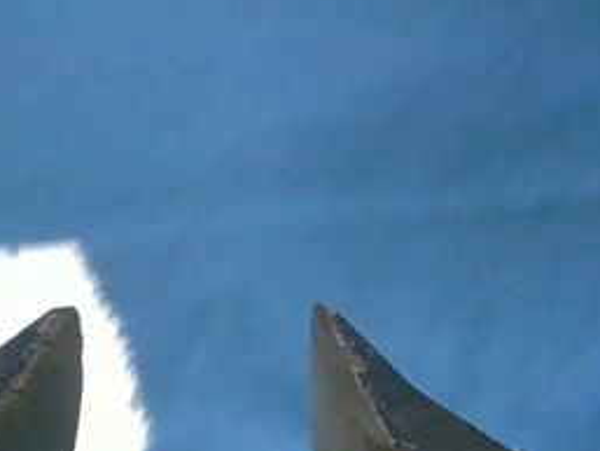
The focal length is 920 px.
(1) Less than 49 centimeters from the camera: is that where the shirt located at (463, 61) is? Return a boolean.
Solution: true
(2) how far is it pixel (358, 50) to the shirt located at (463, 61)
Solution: 2.7 centimeters
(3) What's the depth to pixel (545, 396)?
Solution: 27.3 centimeters
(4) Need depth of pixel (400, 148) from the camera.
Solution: 25.0 centimeters
